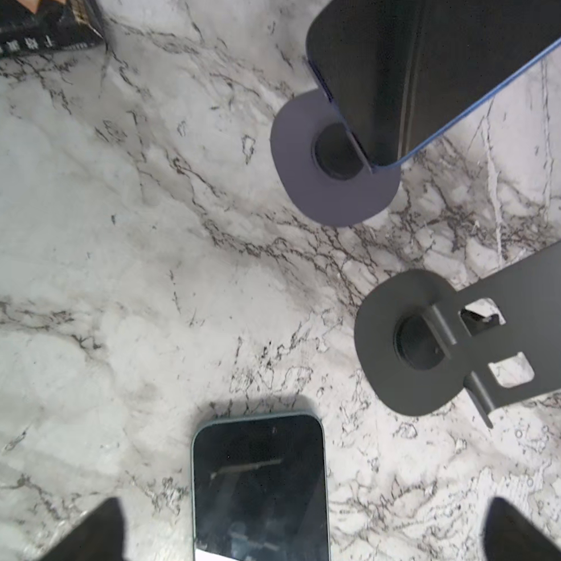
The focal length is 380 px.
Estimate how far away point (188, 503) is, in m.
0.200
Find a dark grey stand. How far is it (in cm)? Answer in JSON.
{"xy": [340, 193], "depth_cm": 23.2}
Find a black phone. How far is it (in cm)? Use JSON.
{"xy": [257, 459], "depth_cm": 20.0}
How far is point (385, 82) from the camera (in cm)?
16.0
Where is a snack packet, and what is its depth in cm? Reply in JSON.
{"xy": [6, 3], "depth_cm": 17.7}
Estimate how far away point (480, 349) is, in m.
0.175
